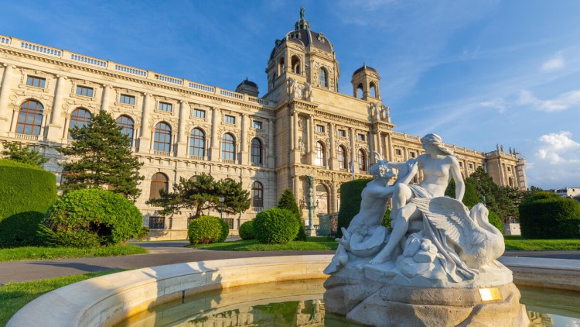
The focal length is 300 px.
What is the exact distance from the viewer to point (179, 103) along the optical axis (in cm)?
3169

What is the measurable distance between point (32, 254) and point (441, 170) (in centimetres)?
1199

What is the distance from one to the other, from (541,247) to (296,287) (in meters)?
13.1

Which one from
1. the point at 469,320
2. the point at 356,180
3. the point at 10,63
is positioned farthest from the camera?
the point at 10,63

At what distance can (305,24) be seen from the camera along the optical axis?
171 ft

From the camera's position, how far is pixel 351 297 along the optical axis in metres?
3.90

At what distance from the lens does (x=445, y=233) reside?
3.82 meters

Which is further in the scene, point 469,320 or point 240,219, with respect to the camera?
point 240,219

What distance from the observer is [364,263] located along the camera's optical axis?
4121 mm

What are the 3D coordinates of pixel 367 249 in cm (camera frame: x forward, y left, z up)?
(424, -111, -122)

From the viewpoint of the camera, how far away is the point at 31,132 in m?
25.5

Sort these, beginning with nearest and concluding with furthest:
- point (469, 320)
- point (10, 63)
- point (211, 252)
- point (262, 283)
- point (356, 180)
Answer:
point (469, 320) < point (262, 283) < point (211, 252) < point (356, 180) < point (10, 63)

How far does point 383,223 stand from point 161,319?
12016 mm

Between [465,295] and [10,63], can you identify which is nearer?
[465,295]

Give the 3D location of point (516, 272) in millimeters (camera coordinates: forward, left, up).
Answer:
(5766, -4383, -2106)

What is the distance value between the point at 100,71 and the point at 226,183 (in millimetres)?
16655

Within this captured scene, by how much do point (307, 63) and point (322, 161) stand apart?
1518cm

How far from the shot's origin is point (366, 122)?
41.5 m

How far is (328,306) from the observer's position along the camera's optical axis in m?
4.23

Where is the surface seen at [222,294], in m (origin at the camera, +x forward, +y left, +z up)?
(5.15, 1.17, -2.27)

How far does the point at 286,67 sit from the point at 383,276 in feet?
122

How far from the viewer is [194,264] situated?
5.50 meters

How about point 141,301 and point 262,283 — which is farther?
point 262,283
